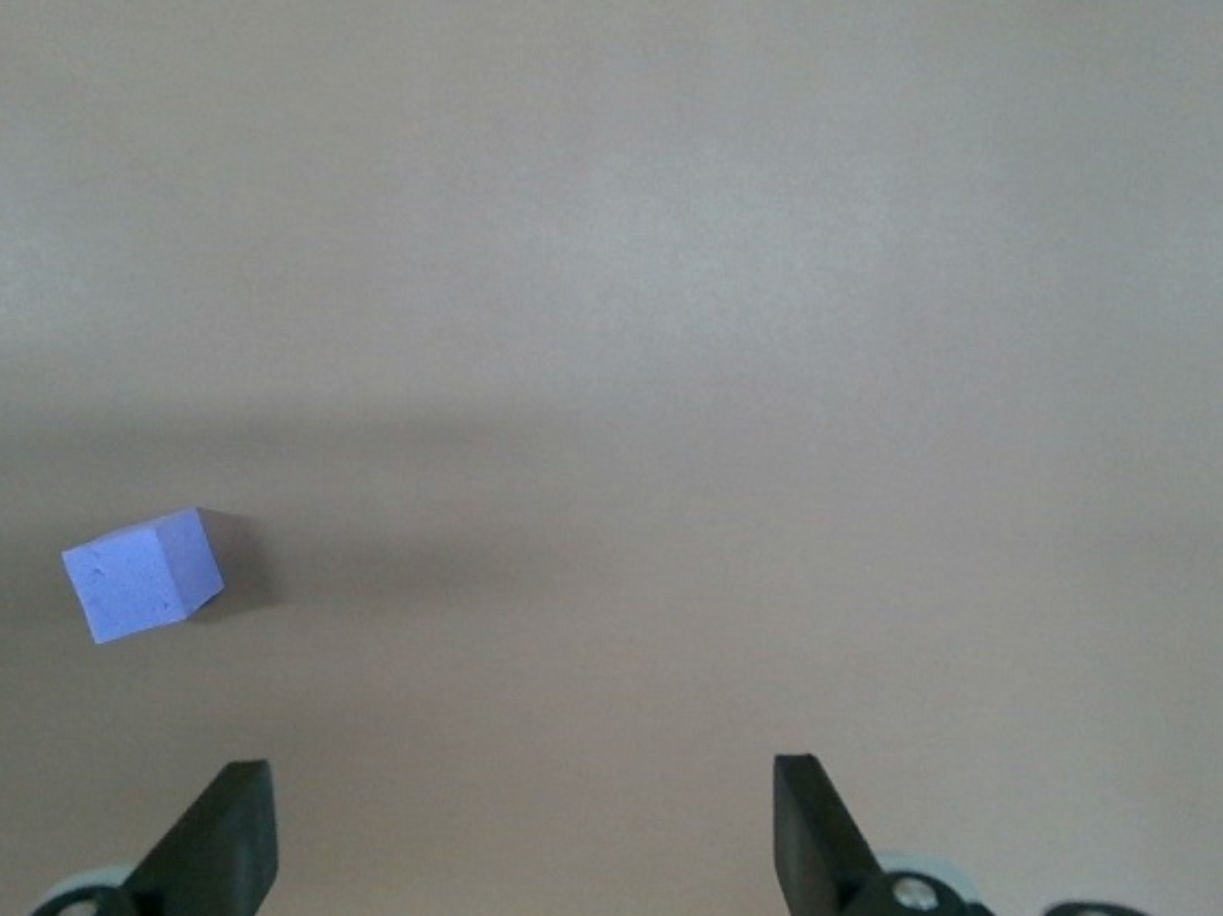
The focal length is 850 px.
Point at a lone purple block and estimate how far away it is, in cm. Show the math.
Position in the image: (146, 576)
Edge pixels: (130, 528), (161, 627)
Apparent span = √((161 - 130)² + (627 - 528)²) = 104 px
Actual span ≈ 6.3 cm
Distance from the camera = focal length × actual span / apparent span = 850 × 6.3 / 104 = 51.5 cm
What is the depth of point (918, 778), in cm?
62.6
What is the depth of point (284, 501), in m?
0.57
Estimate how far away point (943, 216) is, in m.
0.56
